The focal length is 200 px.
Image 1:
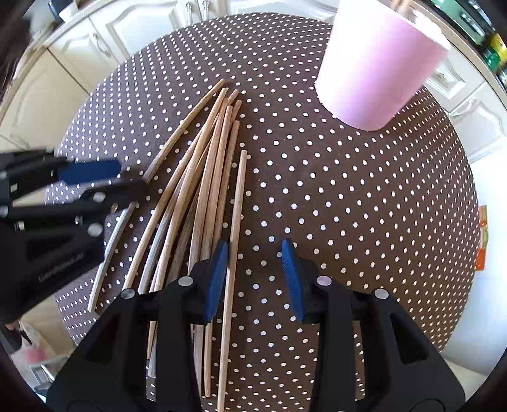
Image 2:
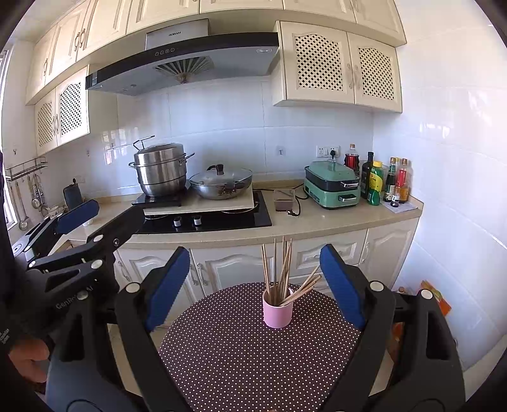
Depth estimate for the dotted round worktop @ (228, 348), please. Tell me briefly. Close to 37.8 centimetres.
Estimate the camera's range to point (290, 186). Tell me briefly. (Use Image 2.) Maybe 123.1 centimetres.
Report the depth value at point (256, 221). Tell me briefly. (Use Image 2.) Approximately 84.3 centimetres.
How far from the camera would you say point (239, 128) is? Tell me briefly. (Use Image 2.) Around 111.8 centimetres.
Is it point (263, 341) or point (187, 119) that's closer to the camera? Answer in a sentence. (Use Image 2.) Point (263, 341) is nearer.
